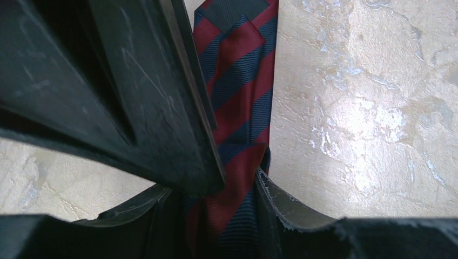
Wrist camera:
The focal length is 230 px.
The navy-and-dark-red striped twill necktie is located 4.4 inches from the end effector's fingertips.
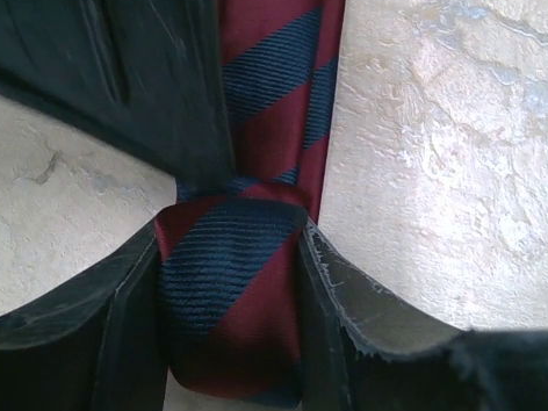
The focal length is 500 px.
The navy-and-dark-red striped twill necktie is located 0.9 inches from the end effector's fingertips.
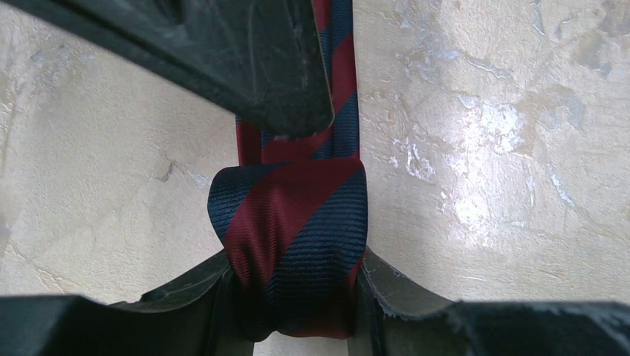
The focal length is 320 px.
The navy-and-dark-red striped twill necktie is located 2.3 inches from the end effector's fingertips.
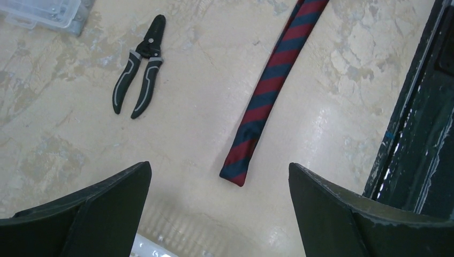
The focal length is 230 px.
The navy-and-dark-red striped twill necktie is located 14.0 inches from the end effector's fingertips.
